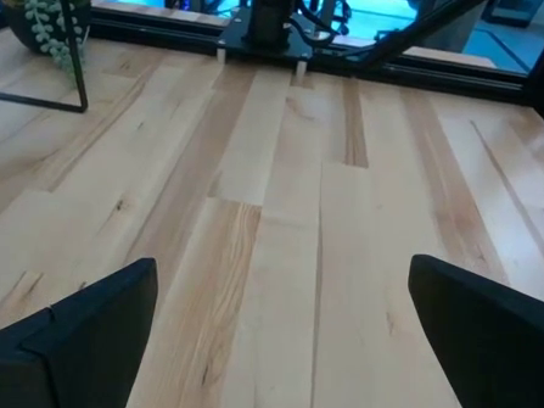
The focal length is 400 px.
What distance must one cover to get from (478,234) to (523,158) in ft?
0.532

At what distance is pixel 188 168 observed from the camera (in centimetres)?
32.9

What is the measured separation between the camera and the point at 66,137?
339mm

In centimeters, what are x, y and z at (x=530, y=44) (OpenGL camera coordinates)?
(242.4, 150.6, -384.5)

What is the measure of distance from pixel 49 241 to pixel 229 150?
0.170 m

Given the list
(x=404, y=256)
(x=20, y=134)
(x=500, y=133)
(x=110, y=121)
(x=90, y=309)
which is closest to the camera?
(x=90, y=309)

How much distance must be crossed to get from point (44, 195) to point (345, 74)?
15.80 inches

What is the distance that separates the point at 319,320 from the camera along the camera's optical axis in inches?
9.14

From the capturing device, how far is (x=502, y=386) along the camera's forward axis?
7.6 centimetres

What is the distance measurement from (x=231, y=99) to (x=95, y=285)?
0.380 m

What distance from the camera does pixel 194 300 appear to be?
23.0 centimetres

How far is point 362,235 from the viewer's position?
0.294 meters

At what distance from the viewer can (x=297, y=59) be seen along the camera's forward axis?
50.6 centimetres

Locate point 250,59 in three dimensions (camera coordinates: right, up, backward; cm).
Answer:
(-3.0, 19.3, -52.5)

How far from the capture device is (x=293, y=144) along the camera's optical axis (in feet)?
1.253

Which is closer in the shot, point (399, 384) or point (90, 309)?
point (90, 309)

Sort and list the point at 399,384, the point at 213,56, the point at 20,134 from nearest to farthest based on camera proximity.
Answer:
1. the point at 399,384
2. the point at 20,134
3. the point at 213,56

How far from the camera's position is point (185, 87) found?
0.446 meters

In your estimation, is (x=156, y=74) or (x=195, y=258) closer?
(x=195, y=258)

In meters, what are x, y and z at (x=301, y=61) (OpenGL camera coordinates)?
(0.036, 0.182, -0.506)

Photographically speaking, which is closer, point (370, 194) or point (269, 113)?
point (370, 194)

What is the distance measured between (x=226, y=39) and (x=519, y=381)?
1.698ft

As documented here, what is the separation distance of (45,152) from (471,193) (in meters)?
0.370
